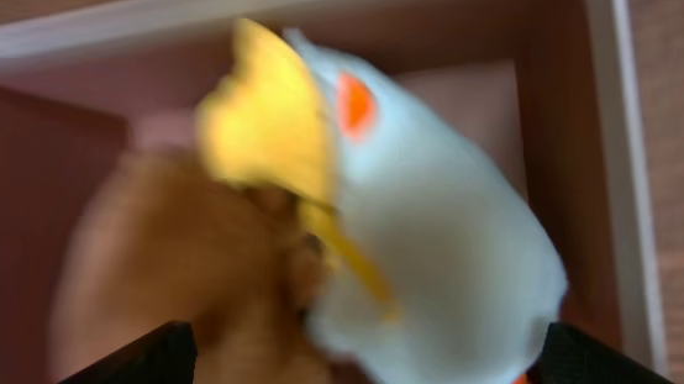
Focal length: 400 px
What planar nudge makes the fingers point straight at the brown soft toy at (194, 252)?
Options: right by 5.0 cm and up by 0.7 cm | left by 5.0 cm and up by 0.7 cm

left by 5.0 cm and up by 0.7 cm

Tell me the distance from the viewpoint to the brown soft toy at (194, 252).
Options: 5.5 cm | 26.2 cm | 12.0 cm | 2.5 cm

12.0 cm

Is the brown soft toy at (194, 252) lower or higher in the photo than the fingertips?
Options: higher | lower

higher

